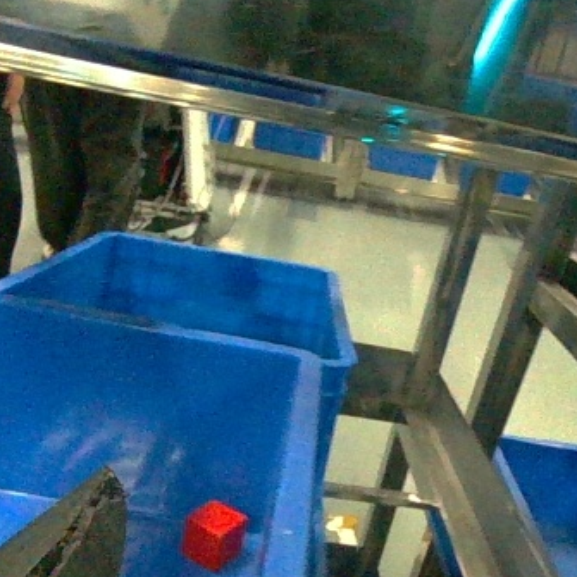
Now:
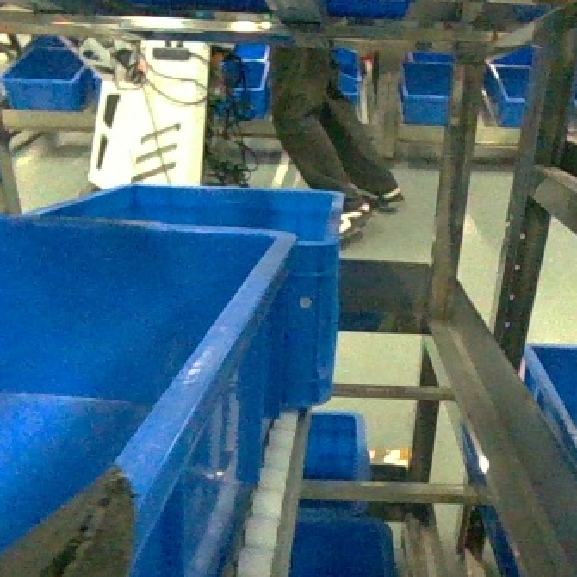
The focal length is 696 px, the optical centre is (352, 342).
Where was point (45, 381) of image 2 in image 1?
[12, 474]
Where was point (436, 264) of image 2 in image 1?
[420, 356]
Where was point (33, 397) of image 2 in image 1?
out of view
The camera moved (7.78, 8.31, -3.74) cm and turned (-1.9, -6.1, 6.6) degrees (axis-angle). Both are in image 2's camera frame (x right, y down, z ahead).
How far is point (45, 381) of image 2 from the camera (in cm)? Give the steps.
Match in image 1: (12, 474)
Lens distortion: small
With the camera's turn undone = (12, 474) rotated by (1.9, 6.1, -6.6) degrees = (116, 477)
Disparity in y = 477 - 381 = 96 px
Pixels from centre = 477 - 342 = 135 px
Depth = (focal length · move down - pixels from centre · move ahead) / disparity = (696 · 8.31 - 135 · (-3.74)) / 96 = (5783.76 - (-504.9)) / 96 = 6288.66 / 96 = 65.5 cm
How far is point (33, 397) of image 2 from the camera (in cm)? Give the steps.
Match in image 1: out of view, so can't triangulate
Estimated depth ≈ 64.5 cm
